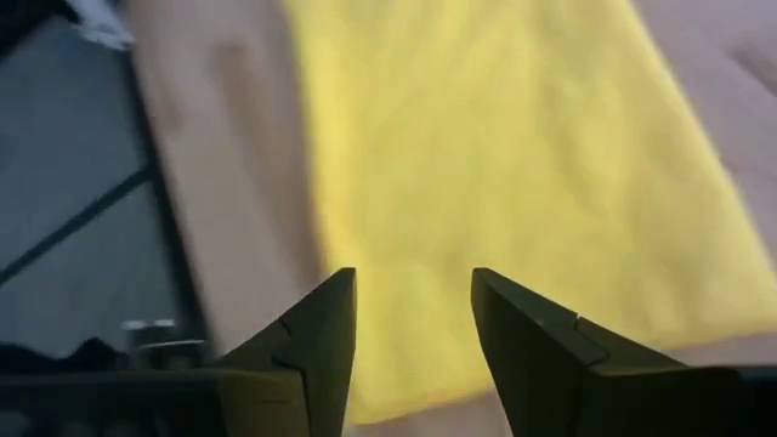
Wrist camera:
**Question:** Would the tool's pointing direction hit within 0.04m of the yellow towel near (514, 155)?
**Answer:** no

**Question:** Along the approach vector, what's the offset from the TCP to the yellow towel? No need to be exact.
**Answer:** 0.11m

